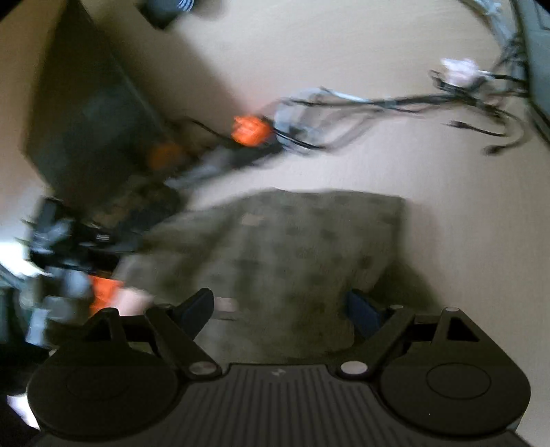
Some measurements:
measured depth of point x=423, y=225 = 20.3cm.
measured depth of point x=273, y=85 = 35.9cm.
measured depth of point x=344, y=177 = 29.1cm.
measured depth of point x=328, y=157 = 32.9cm.
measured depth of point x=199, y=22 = 28.1cm.
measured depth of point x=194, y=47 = 32.2cm.
